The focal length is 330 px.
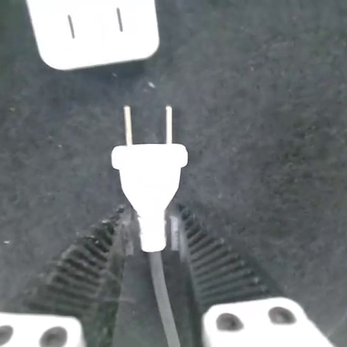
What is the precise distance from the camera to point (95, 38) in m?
0.09

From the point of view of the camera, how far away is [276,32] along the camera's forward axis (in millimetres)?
108

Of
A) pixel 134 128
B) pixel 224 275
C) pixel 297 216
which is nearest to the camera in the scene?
pixel 224 275

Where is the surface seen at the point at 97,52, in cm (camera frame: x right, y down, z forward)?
(-2.0, -3.2, 8.7)

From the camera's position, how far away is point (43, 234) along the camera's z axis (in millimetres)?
120

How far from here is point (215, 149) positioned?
11.9 centimetres

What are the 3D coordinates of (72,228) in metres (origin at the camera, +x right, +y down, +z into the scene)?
(-0.037, 0.020, 0.121)

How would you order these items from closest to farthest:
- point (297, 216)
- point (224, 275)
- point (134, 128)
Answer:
point (224, 275), point (134, 128), point (297, 216)

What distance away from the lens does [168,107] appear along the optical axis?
11.1cm

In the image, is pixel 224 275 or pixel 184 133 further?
pixel 184 133

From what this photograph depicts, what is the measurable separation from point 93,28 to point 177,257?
0.291 feet

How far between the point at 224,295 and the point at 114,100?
68 mm

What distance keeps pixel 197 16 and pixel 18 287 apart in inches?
4.59

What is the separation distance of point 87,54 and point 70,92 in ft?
0.07

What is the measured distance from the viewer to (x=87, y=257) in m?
0.09

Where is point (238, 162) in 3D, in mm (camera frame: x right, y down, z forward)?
(24, -4, 122)

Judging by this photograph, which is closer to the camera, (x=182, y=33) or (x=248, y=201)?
(x=182, y=33)

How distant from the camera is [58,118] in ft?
0.35

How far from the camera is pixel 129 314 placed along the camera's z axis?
13.8cm

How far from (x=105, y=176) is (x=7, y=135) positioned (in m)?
0.04

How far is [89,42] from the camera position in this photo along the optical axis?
8.5 centimetres

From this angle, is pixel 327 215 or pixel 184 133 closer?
pixel 184 133

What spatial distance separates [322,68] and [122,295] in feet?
0.38
